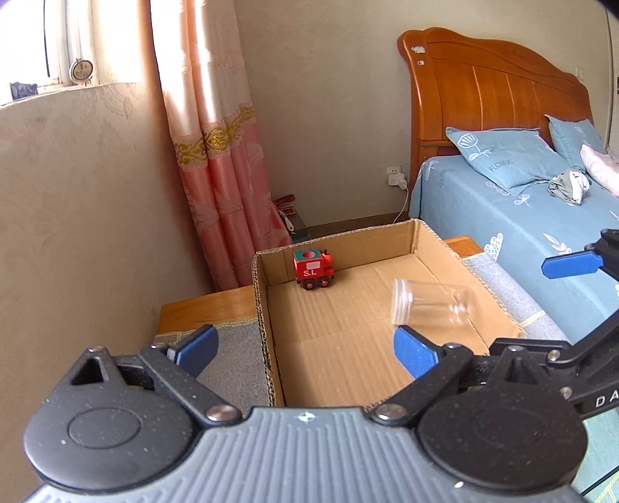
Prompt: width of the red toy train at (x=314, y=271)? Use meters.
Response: 0.051 meters

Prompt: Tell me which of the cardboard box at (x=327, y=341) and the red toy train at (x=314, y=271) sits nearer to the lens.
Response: the cardboard box

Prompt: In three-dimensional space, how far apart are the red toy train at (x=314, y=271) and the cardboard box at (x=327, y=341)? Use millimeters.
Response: 101 millimeters

